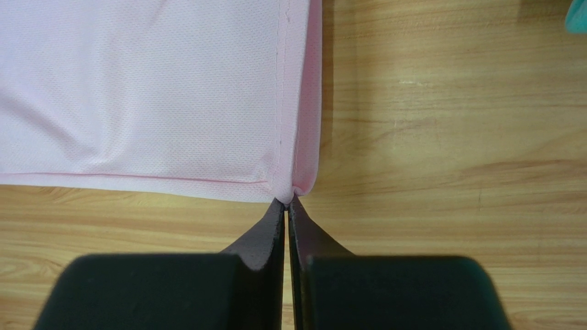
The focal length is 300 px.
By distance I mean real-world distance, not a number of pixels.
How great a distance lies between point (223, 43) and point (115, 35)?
0.06m

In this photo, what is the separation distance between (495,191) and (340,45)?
104 mm

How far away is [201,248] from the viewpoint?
0.19 metres

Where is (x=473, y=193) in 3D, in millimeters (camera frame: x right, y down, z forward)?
(91, 15, 146)

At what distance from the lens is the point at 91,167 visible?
0.19 metres

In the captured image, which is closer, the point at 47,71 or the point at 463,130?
the point at 463,130

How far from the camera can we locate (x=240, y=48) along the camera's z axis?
5.74 inches

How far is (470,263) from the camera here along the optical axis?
0.03 m

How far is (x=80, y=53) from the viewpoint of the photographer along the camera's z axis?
0.541 feet

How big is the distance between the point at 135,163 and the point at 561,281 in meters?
0.24

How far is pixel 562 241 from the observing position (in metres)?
0.14

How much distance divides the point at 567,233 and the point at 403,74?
0.11 metres

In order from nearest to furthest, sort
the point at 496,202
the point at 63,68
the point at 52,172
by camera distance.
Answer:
1. the point at 496,202
2. the point at 63,68
3. the point at 52,172

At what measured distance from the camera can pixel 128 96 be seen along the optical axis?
16.8 cm

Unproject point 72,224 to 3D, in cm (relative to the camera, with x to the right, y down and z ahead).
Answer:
(-15.6, 4.3, 21.1)

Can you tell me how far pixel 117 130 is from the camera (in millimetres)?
177

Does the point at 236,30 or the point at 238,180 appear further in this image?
the point at 238,180

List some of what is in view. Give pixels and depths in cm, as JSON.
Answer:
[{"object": "pink t-shirt", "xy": [138, 90], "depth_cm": 16.5}]
